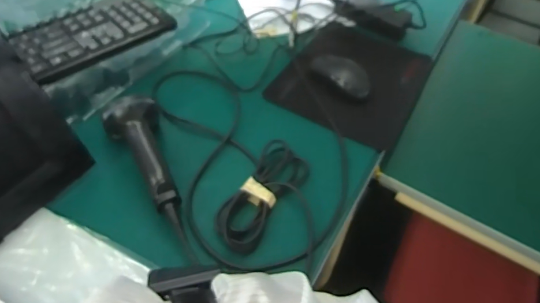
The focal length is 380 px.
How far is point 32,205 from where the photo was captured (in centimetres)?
44.2

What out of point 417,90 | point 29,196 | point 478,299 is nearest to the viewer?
point 29,196

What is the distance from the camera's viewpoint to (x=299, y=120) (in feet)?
1.807

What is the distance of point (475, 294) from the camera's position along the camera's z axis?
896 millimetres

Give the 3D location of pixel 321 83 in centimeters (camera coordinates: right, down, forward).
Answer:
(8.2, -10.7, 58.7)

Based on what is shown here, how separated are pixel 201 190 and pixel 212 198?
19 mm

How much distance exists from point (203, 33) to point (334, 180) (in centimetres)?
36.8

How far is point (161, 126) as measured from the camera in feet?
1.764

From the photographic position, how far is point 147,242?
1.426ft

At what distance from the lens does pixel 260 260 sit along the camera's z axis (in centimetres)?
42.2

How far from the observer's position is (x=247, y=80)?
1.924 feet

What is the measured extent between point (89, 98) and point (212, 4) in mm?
311

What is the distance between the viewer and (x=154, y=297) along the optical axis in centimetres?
31.1

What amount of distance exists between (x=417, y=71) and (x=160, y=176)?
1.484ft

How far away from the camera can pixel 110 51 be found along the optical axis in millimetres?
520

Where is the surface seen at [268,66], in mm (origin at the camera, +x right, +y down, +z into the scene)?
(-1, -140, 609)

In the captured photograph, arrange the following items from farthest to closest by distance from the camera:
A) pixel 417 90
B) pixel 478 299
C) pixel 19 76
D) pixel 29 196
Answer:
pixel 478 299 → pixel 417 90 → pixel 29 196 → pixel 19 76

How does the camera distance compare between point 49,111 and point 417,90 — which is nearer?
point 49,111

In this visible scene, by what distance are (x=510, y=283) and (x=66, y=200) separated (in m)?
0.921

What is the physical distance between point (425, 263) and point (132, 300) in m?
0.828

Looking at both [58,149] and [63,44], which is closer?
[58,149]

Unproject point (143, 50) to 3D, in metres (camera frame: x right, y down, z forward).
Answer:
(-0.210, -0.170, 0.633)

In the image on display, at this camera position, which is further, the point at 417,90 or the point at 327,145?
the point at 417,90
